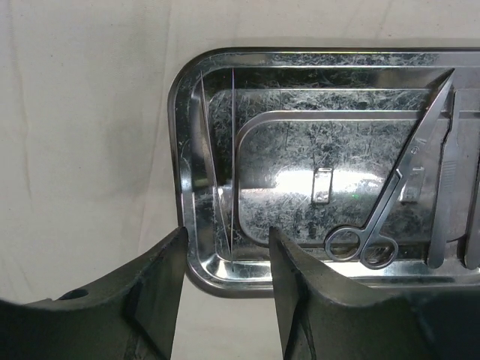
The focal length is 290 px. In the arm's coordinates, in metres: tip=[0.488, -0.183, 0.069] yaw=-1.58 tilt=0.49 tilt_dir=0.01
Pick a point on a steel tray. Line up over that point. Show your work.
Steel tray: pixel (178, 127)
Going straight down, the gripper lands at: (231, 196)
Offset right in the image ≈ -0.030 m
Offset up in the image ≈ 0.045 m
Image right, in the arm's axes = (cos(yaw), sin(yaw)) = (cos(-1.58), sin(-1.58)) = (-0.009, -1.000)
Image up, in the arm's axes = (-sin(yaw), cos(yaw)) = (1.000, -0.009)
Move = offset right × image right + offset up × image up = -0.030 × (-0.009, -1.000) + 0.045 × (1.000, -0.009) = (0.045, 0.030) m
Target = tip + move = (0.488, -0.183) + (0.045, 0.030) = (0.533, -0.153) m
Length of the move = √(0.045² + 0.030²) = 0.054 m
Lined up to begin with (within 0.02 m)? 0.054 ≥ 0.02, so no
